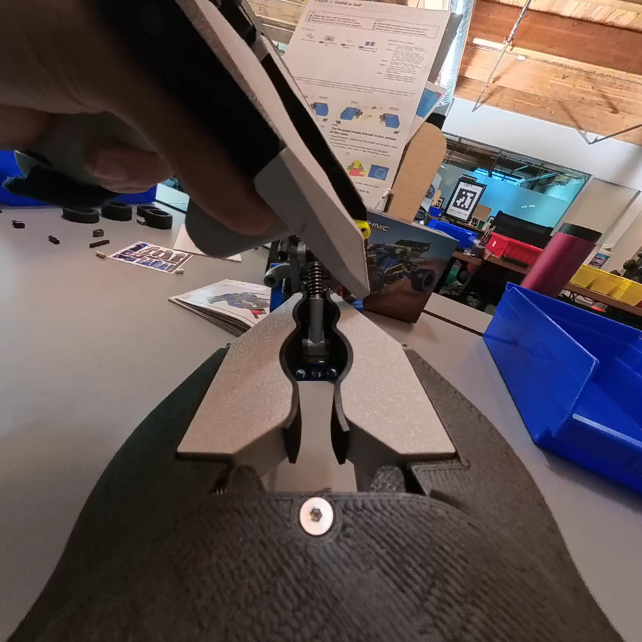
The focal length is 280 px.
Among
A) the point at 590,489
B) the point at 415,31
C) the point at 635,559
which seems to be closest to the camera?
the point at 635,559

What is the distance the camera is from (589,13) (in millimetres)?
3522

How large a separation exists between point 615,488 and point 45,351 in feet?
1.63

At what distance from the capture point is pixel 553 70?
4642mm

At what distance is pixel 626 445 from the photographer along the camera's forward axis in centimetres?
24.4

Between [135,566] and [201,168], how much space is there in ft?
0.31

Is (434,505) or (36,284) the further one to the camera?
(36,284)

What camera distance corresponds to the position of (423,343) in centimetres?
41.8

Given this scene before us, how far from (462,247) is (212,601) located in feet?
6.25

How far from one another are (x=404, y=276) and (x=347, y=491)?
1.051ft

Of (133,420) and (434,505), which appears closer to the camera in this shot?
(434,505)

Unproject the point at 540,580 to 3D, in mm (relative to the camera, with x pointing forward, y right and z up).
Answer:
(44, 33, -39)

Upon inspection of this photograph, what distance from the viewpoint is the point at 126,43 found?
0.07 metres

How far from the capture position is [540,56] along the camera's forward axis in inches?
158.07

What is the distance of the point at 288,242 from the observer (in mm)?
146

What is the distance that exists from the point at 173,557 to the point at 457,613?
0.141 ft

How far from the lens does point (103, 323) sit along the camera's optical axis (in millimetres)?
248

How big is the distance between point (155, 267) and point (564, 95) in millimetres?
7480

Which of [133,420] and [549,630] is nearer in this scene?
[549,630]

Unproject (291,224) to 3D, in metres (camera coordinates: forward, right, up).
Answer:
(0.096, -0.010, 0.033)

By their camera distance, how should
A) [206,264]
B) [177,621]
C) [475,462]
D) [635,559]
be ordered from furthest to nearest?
1. [206,264]
2. [635,559]
3. [475,462]
4. [177,621]

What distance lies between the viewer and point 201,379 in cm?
8.1

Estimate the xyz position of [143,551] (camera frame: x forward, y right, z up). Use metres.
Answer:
(0.045, -0.029, -0.037)
